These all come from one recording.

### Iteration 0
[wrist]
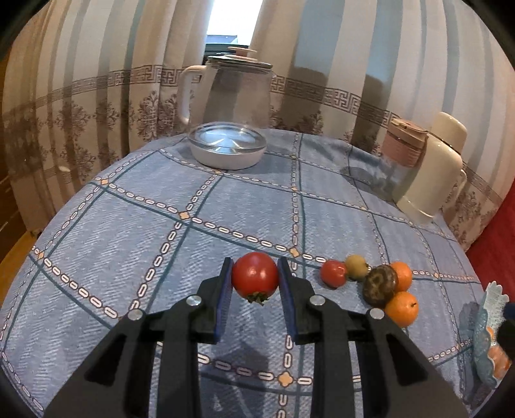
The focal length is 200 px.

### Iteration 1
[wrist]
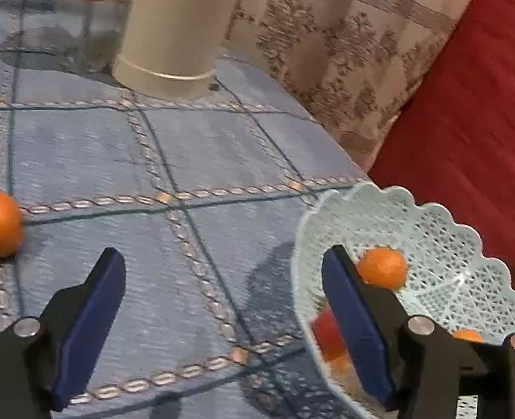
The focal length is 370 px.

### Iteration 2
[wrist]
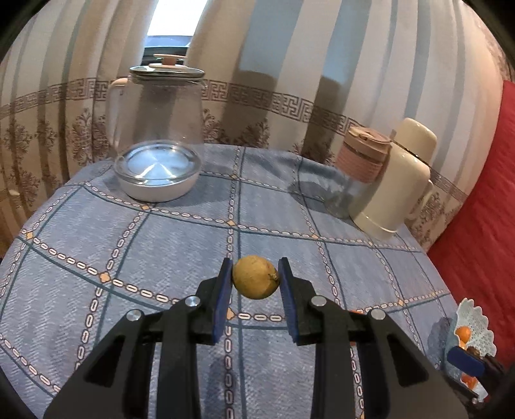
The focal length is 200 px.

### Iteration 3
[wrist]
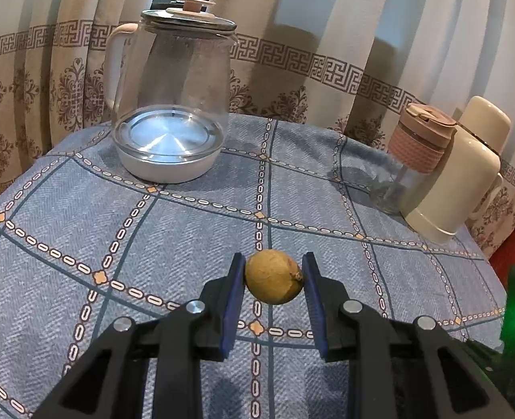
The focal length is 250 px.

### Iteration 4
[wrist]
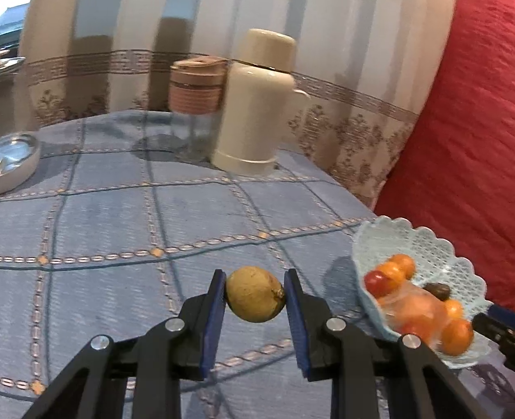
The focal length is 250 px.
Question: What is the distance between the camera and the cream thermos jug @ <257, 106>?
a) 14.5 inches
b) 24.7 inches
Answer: a

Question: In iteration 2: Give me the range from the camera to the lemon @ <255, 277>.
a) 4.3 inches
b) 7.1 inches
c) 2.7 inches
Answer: a

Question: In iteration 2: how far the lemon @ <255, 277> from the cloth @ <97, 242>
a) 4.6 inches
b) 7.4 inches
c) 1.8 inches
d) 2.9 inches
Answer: b

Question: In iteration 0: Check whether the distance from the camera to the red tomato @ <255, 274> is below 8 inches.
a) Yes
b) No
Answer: a

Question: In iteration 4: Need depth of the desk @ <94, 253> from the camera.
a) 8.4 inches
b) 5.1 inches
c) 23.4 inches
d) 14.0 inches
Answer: a

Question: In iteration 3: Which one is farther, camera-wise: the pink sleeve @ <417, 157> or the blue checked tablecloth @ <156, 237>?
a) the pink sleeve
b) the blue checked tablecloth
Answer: a

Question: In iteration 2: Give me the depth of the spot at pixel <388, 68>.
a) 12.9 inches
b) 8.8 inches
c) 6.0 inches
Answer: a

